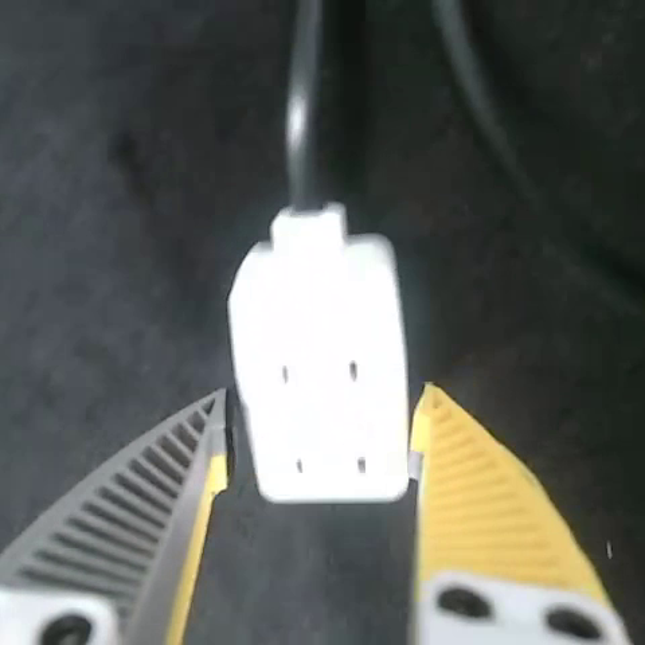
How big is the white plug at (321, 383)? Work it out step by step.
Actual size: about 5.4 cm
Opposite edges: (306, 213), (332, 500)
Apparent size = sqrt((332 - 306)^2 + (500 - 213)^2) = 288 px
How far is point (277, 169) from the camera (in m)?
0.118
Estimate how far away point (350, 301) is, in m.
0.099
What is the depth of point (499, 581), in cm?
7.7
